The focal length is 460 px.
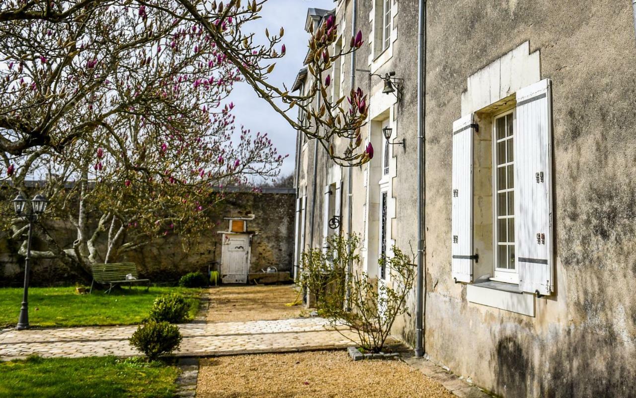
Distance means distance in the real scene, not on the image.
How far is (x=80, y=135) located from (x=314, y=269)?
4338mm

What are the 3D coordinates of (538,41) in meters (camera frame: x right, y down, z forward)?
(1.80, -1.29, 3.71)

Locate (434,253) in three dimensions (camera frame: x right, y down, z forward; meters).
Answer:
(1.37, 0.64, 5.34)

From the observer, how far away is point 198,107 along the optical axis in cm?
613

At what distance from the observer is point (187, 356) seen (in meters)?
5.69

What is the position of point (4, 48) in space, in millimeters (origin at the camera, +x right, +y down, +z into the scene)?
(-3033, -1453, 4398)

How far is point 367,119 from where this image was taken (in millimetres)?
7918

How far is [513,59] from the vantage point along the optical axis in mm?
4000

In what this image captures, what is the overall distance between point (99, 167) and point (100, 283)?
18.8 ft

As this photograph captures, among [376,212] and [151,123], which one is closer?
[151,123]

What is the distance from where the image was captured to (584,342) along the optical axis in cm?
309

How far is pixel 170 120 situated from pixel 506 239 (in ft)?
13.2

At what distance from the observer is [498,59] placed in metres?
4.22

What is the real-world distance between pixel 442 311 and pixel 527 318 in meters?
1.44

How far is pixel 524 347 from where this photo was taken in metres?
3.69

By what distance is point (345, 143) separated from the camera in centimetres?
945

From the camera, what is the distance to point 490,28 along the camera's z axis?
14.4ft

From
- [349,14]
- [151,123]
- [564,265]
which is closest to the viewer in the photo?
[564,265]

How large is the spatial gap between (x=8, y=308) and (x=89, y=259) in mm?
3839

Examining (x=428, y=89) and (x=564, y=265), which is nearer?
(x=564, y=265)

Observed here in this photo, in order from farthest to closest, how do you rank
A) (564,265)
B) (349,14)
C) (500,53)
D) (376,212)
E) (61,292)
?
(61,292) → (349,14) → (376,212) → (500,53) → (564,265)

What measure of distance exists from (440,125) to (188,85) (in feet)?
18.4

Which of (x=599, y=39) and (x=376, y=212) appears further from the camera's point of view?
(x=376, y=212)
